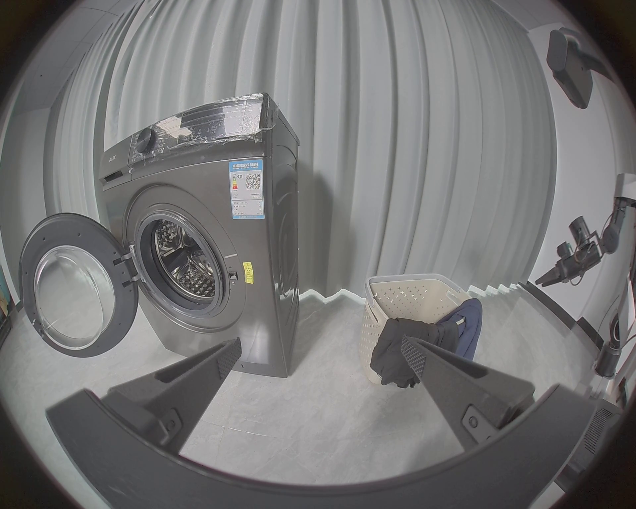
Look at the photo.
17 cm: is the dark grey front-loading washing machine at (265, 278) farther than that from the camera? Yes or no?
yes
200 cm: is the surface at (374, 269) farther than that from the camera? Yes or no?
no
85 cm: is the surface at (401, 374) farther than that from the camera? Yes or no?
no
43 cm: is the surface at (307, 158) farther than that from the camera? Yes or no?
yes
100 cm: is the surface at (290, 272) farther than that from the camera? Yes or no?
no
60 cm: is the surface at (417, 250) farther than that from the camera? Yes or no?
yes
